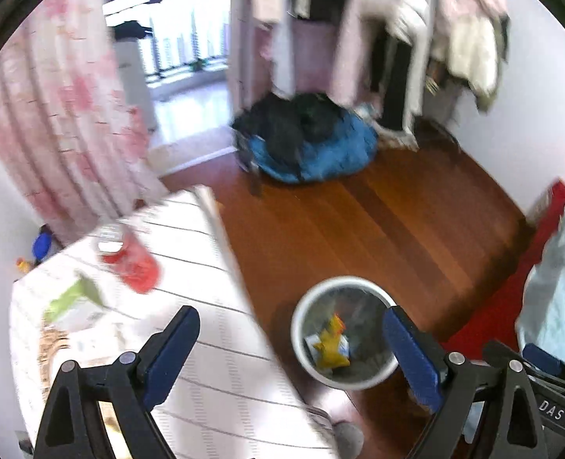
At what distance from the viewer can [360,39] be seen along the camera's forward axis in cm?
61.4

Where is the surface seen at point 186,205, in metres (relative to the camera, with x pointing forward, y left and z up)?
(0.415, 0.176, 0.045)

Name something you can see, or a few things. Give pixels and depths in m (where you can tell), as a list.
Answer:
- round white-rimmed trash bin (382, 378)
- clothes rack (405, 32)
- yellow wrapper (329, 351): 0.589 m
- pink curtain (61, 130)
- red bottle-like container (131, 261): 0.254 m
- table (217, 365): 0.263 m

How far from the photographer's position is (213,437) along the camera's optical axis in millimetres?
204

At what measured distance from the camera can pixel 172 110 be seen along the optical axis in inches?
61.98

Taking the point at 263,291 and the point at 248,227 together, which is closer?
the point at 263,291

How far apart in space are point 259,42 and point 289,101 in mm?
299

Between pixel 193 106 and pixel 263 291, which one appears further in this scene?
pixel 193 106

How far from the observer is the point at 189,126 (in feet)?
4.588

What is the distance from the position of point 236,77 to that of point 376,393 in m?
1.309

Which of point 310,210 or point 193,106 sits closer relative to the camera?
point 310,210

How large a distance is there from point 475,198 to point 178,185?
5.456 feet

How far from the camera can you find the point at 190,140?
4.230 feet

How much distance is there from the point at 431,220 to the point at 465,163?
2.587 feet

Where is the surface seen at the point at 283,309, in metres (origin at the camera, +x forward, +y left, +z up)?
(0.745, -0.001, -0.257)

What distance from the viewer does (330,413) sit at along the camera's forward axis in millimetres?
548

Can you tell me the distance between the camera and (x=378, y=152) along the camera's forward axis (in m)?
1.259

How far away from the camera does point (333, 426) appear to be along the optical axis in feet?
1.653
